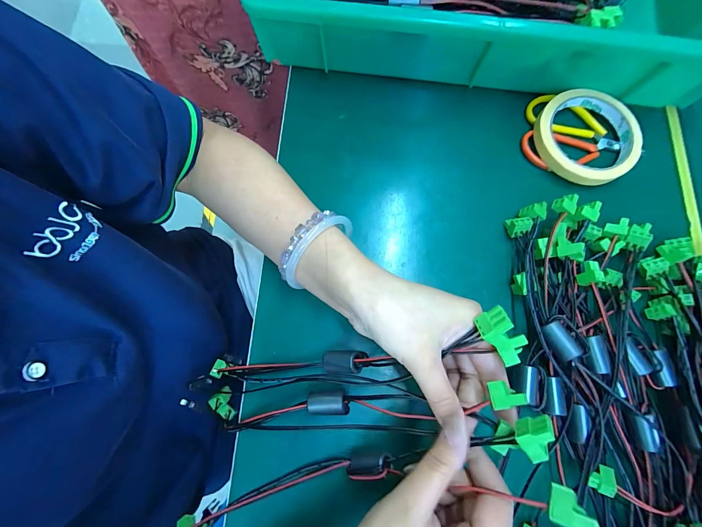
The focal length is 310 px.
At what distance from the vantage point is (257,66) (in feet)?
1.642

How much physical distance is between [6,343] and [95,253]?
0.207 ft

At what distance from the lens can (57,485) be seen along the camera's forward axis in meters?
0.186

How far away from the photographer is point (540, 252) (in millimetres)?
265

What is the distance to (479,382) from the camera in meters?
0.201

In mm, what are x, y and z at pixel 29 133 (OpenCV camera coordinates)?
(-154, -62, 148)

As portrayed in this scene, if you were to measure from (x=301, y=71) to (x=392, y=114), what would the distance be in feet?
0.361

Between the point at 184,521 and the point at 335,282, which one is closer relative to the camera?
the point at 335,282

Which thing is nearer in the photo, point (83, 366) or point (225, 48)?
point (83, 366)

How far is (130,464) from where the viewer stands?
0.259 meters

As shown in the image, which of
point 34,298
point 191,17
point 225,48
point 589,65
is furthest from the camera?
point 225,48

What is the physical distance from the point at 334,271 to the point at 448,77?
0.835 ft

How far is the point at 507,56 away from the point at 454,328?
0.253 m

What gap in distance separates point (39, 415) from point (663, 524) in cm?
41.2

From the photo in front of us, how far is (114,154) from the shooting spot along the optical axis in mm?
184

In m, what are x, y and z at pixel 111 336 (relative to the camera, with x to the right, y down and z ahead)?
(-0.166, 0.050, 0.213)

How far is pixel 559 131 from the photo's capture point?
309mm

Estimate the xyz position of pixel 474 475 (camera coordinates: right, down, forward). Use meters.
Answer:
(0.071, 0.121, 0.176)

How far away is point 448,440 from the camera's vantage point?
0.571 feet

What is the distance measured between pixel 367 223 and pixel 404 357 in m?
0.142

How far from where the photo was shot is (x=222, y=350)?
30.8 centimetres

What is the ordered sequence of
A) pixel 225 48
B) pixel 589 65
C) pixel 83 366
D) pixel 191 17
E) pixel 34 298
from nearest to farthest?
pixel 34 298, pixel 83 366, pixel 589 65, pixel 191 17, pixel 225 48

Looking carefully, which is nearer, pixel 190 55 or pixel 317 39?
pixel 317 39
